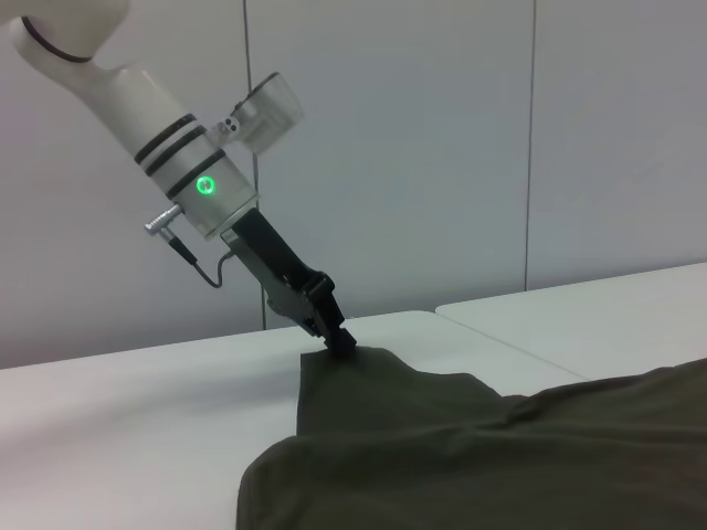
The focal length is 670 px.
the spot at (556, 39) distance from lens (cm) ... 94.2
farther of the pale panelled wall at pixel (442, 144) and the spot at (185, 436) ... pale panelled wall at pixel (442, 144)
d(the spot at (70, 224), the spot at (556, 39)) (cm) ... 68.3
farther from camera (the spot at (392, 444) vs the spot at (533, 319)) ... spot at (533, 319)
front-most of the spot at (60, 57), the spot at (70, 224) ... spot at (60, 57)
